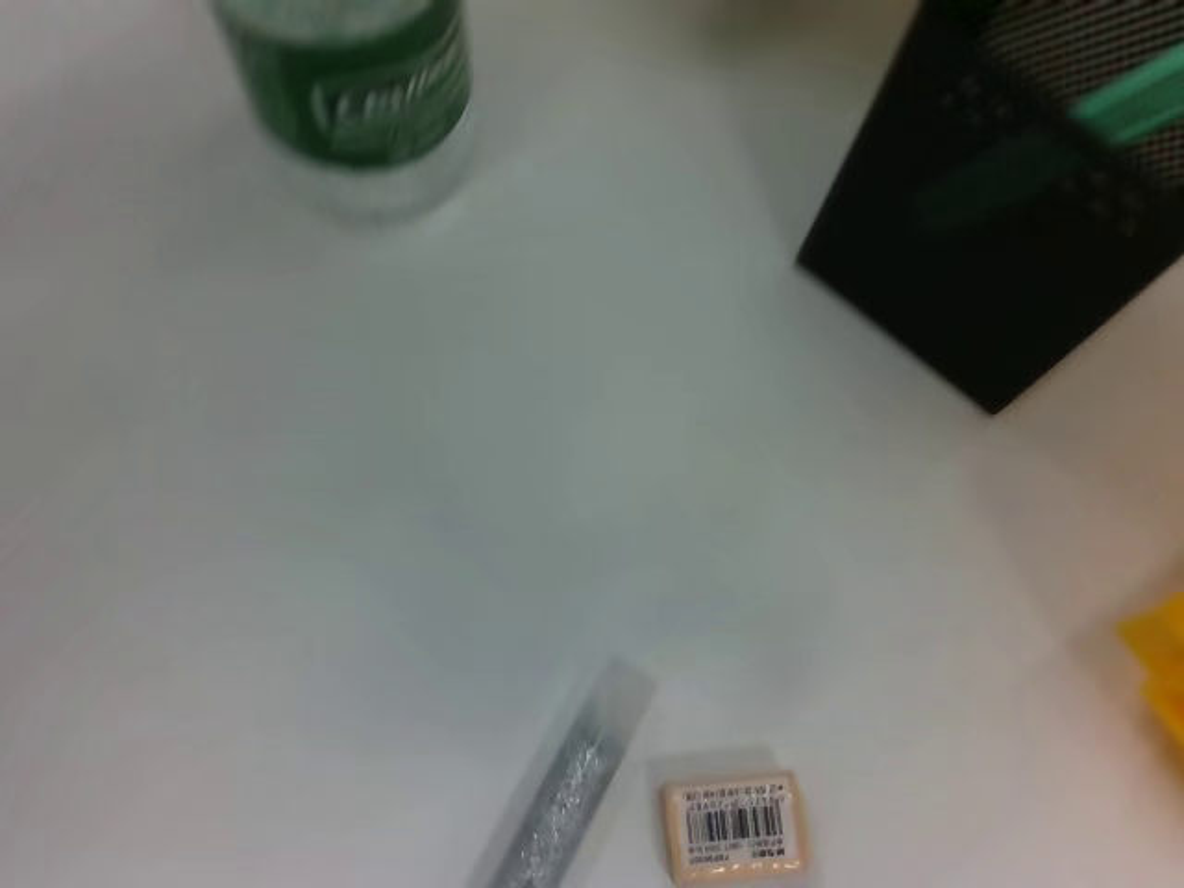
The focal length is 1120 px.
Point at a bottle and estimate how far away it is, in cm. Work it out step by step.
Position in the image: (361, 93)
Opposite edges: (254, 110), (470, 110)
Apparent span = 470 − 254 = 216 px
Real span ≈ 5.4 cm
Distance = focal length × real span ÷ apparent span = 1120 × 5.4 ÷ 216 = 28.0 cm
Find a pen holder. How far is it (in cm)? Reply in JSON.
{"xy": [999, 241], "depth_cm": 25.3}
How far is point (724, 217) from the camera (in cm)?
32.4
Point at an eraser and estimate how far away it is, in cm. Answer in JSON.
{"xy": [737, 824], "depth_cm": 25.7}
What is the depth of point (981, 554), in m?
0.30
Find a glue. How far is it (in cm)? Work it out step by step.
Position in the image: (555, 814)
Opposite edges: (546, 769), (601, 799)
Apparent span = √((601 − 546)² + (799 − 769)²) = 63 px
Real span ≈ 1.5 cm
Distance = focal length × real span ÷ apparent span = 1120 × 1.5 ÷ 63 = 26.7 cm
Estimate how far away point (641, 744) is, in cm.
27.4
